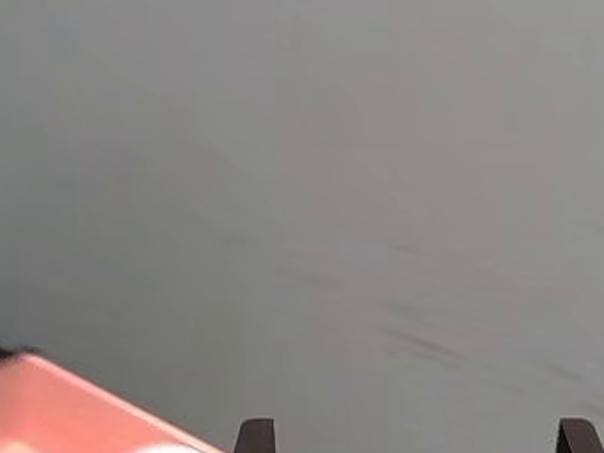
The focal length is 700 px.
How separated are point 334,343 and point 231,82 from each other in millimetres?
198

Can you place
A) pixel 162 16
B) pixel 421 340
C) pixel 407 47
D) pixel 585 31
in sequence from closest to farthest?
pixel 585 31 → pixel 407 47 → pixel 421 340 → pixel 162 16

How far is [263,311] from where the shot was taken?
521mm

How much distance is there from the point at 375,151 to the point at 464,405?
181mm

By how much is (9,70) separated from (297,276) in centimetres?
29.2

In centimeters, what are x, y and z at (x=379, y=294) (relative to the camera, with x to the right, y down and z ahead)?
(5.4, 4.6, 47.7)

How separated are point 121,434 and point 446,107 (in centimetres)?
26.4

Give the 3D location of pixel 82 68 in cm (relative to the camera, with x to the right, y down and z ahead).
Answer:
(-16.6, -12.1, 55.3)

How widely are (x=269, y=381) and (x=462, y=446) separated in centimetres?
15.1

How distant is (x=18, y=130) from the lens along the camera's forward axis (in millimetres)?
594

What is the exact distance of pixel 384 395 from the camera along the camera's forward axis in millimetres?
489

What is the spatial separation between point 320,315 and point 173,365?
5.54 inches

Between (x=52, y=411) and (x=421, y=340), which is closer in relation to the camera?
(x=52, y=411)

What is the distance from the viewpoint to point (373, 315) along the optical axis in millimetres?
482

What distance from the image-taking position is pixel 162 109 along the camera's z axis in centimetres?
52.7

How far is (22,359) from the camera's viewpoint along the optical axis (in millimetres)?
395

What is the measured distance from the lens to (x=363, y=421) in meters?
0.50

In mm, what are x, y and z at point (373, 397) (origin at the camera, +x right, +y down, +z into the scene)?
(52, 121, 494)

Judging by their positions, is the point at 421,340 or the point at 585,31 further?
the point at 421,340

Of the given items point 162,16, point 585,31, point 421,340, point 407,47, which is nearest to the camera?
point 585,31

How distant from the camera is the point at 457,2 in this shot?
1.362ft

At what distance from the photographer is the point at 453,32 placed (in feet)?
1.38

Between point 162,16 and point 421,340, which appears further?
point 162,16
